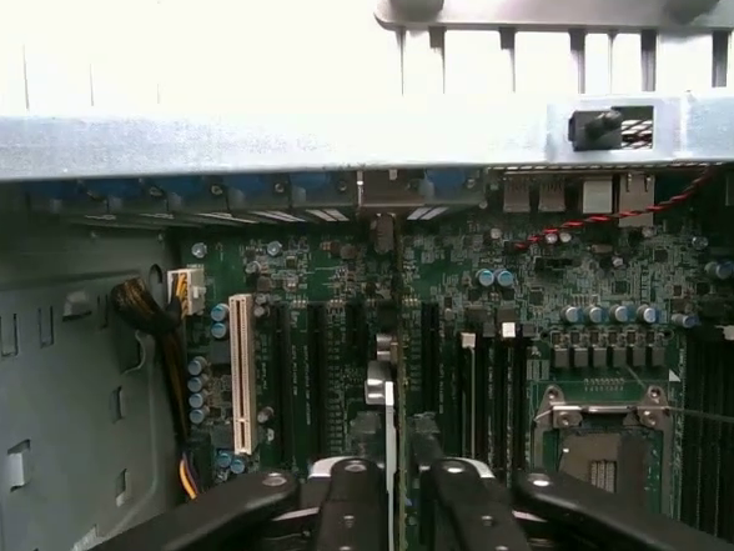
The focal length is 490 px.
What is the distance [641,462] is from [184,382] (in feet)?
0.84

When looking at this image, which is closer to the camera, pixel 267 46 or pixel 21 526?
pixel 21 526

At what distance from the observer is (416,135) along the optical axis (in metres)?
0.12

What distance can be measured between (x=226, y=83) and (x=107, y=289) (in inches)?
5.49

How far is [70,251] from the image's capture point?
186mm

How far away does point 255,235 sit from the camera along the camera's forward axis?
0.885 feet

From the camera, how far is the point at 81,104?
282mm

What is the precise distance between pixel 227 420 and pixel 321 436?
5.4cm

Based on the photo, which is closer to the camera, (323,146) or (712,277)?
(323,146)

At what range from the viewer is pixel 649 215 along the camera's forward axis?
233 millimetres

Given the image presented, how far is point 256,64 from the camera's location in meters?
0.28

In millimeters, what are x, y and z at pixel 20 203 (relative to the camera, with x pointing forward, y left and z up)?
(159, 113, 24)

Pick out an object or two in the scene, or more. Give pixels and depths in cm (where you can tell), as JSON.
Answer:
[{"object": "glossy green motherboard", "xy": [529, 297], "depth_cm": 26.6}, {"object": "thin green gpu", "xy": [390, 405]}]

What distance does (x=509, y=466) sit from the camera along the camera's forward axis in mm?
270

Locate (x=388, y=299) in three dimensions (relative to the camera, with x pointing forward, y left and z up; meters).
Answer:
(0.269, -0.012, -0.013)

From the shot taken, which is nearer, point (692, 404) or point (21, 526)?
point (21, 526)

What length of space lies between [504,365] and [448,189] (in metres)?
0.14

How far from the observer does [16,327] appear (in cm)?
15.8
